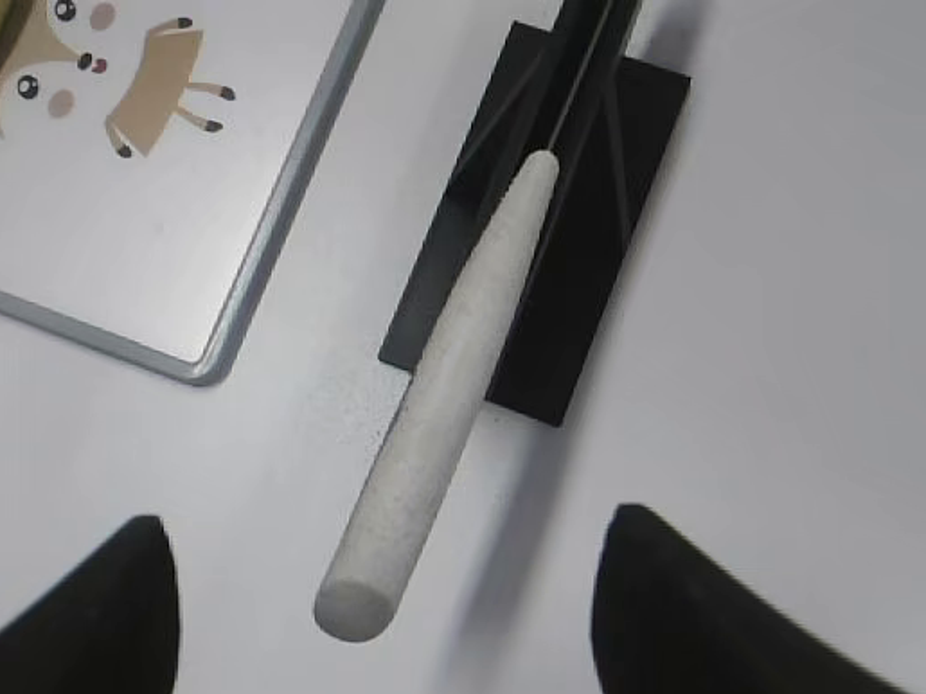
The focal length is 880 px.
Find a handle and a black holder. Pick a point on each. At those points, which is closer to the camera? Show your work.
Handle: at (396, 511), depth ≈ 20.5 cm
Black holder: at (563, 85), depth ≈ 24.3 cm
Depths: 20.5 < 24.3
Closer to the camera: handle
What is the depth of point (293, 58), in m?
0.377
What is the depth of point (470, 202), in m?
0.364
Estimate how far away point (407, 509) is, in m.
0.206
